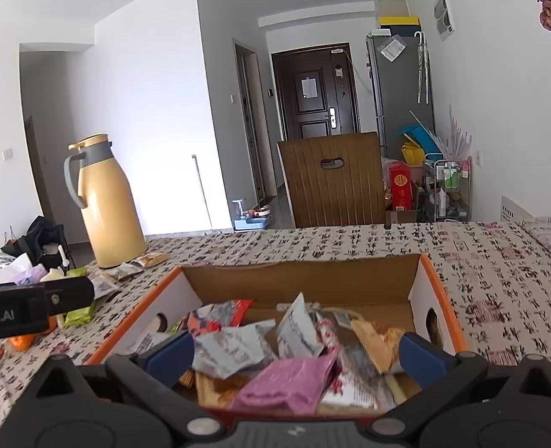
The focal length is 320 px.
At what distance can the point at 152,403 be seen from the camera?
0.06 meters

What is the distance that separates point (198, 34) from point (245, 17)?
1503 mm

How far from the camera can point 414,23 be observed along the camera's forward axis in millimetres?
2389

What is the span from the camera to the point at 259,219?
297.6cm

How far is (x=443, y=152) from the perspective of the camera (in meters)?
2.03

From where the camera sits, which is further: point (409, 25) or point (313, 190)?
point (409, 25)

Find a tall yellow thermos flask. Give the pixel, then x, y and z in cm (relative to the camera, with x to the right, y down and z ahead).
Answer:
(104, 204), at (-38.7, -5.3, 64.1)

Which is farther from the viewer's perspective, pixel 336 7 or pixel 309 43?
pixel 309 43

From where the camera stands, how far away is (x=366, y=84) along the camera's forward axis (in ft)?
13.65

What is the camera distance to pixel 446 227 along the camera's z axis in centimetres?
58.4

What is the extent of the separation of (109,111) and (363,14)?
11.645 feet

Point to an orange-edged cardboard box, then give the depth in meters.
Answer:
(441, 289), 0.264 meters

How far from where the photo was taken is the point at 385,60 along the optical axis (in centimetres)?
253.8

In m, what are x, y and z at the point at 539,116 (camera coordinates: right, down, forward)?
(0.950, -0.439, 0.806)

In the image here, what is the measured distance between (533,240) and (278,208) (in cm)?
327.7

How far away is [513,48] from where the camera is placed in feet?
2.85

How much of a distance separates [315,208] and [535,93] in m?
1.00

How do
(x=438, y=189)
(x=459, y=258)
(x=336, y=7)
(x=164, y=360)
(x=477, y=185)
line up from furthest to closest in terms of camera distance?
(x=336, y=7), (x=438, y=189), (x=477, y=185), (x=459, y=258), (x=164, y=360)

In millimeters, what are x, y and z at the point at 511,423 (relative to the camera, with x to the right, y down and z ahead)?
(48, 39, 41)
